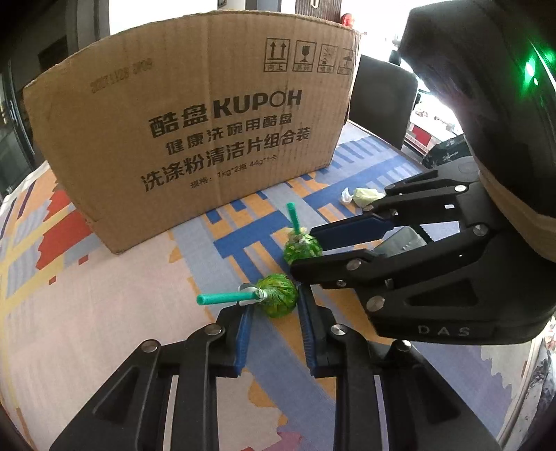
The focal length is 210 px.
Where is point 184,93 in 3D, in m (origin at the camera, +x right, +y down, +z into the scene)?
(-0.048, -0.075, 0.087)

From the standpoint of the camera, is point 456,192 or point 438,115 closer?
point 456,192

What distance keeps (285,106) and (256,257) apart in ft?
0.36

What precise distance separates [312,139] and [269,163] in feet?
0.15

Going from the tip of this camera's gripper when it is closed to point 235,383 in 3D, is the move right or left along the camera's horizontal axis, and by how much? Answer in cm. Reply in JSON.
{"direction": "left", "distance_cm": 2.3}

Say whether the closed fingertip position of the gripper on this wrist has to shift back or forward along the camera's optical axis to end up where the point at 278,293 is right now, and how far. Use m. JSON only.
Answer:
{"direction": "back", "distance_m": 0.019}

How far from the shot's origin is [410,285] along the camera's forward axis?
0.209 feet

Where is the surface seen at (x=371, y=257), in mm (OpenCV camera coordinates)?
(45, 10, 92)

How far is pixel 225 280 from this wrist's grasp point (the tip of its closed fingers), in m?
0.04

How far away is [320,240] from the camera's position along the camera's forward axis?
0.14m

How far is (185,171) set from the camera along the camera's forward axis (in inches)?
5.04

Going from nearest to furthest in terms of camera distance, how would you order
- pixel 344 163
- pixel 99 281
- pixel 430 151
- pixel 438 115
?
pixel 99 281 < pixel 344 163 < pixel 430 151 < pixel 438 115

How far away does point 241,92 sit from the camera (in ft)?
0.34

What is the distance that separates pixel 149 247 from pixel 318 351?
14.5 cm

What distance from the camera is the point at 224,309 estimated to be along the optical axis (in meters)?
0.10

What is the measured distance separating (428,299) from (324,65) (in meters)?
0.15

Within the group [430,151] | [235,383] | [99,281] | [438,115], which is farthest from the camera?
[438,115]

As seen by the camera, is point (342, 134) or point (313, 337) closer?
point (313, 337)

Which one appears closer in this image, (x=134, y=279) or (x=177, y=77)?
(x=177, y=77)

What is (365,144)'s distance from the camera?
10.53 inches

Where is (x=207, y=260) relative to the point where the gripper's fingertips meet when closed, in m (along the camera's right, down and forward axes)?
(-0.048, -0.017, 0.017)

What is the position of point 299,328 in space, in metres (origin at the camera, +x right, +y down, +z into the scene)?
(0.015, 0.057, 0.122)

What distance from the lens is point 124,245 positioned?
13.8 cm

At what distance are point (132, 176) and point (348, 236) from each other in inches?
5.52

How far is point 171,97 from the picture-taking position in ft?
0.28

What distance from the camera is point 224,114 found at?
0.365 feet

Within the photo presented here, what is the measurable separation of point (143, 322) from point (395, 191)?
190 mm
